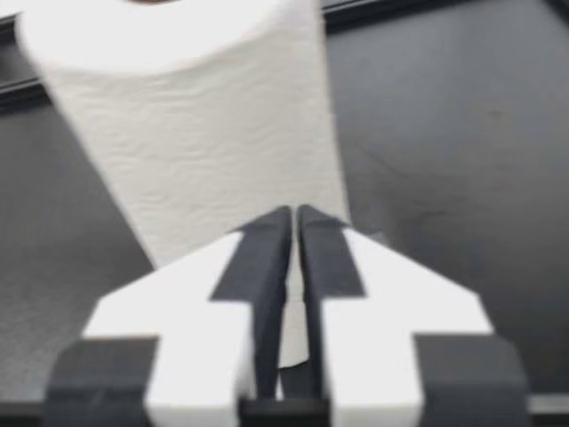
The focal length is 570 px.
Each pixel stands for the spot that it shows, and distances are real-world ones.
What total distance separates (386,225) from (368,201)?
33 millimetres

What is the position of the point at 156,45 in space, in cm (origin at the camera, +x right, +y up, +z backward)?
(-4.9, 6.9, -22.3)

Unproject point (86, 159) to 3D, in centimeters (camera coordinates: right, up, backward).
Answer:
(-21.1, 6.7, -61.3)

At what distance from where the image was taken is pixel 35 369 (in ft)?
1.472

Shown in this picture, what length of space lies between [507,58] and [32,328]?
562mm

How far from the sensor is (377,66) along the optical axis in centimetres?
65.7

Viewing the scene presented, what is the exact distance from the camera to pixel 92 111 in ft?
0.797

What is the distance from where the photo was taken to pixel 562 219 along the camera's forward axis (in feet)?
1.576

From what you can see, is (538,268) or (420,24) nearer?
(538,268)

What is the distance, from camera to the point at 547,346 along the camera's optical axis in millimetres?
408

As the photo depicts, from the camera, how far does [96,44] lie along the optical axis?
0.225m

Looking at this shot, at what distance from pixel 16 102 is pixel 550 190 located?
0.617 metres

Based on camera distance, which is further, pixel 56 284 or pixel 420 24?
pixel 420 24

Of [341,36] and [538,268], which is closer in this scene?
[538,268]

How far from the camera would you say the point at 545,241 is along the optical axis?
1.535 feet

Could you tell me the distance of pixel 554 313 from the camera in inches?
16.69

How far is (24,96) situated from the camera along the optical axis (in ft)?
2.336

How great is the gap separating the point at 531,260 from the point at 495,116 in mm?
184

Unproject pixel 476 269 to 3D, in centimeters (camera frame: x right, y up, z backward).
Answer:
(15.8, -3.9, -45.8)

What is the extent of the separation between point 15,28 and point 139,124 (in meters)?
0.723

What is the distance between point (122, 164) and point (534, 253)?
0.347m
